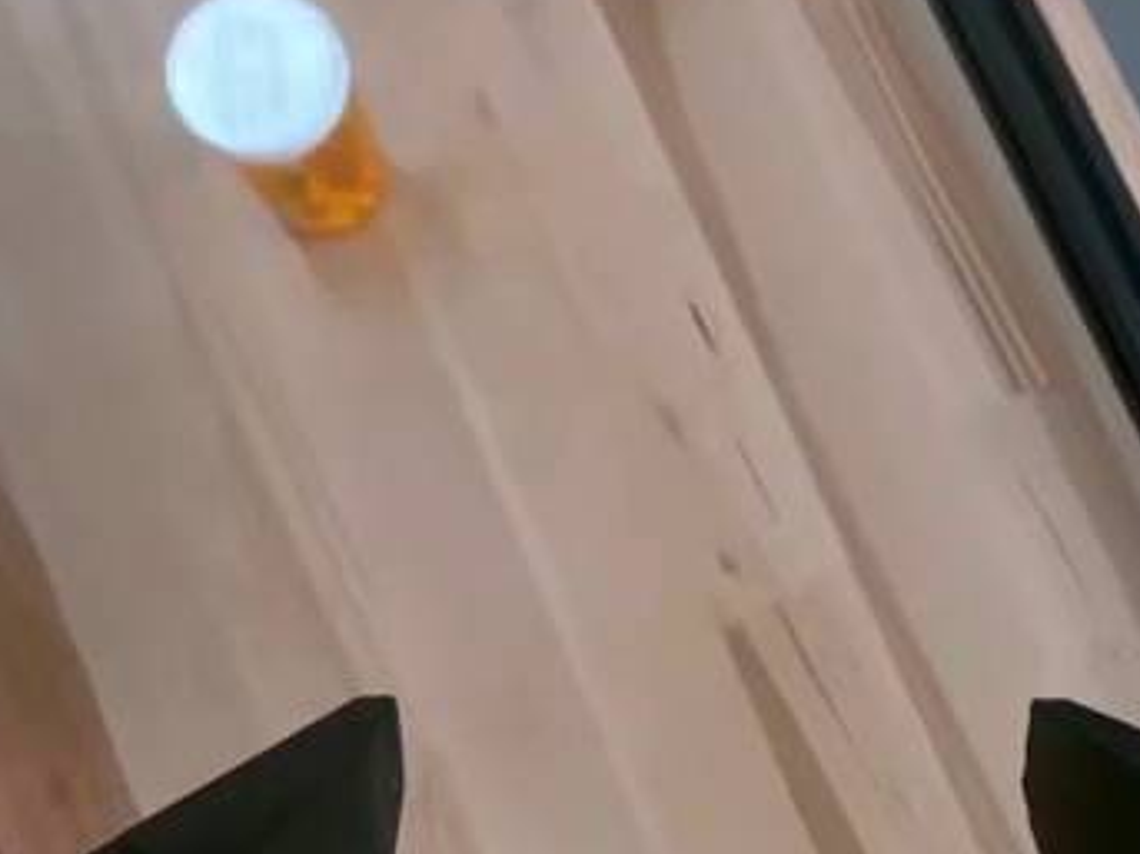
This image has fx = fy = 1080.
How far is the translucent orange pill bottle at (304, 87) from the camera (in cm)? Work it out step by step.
Actual size ≈ 3.8 cm
Edges: (237, 157), (343, 47)
Size in the image = √((343 − 237)² + (157 − 47)²) = 153 px
Depth = focal length × actual size / size in the image = 1080 × 3.8 / 153 = 26.8 cm
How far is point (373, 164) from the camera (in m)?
0.318
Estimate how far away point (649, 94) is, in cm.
33.5
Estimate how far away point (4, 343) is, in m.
0.329
